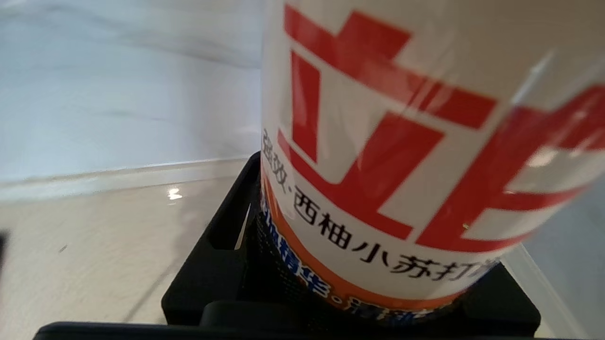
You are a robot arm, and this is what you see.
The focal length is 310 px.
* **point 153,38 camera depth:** 392 mm.
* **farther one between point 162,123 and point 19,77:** Point 162,123.
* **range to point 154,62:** 416 mm.
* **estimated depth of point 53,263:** 466 mm.
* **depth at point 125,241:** 516 mm.
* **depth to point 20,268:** 451 mm.
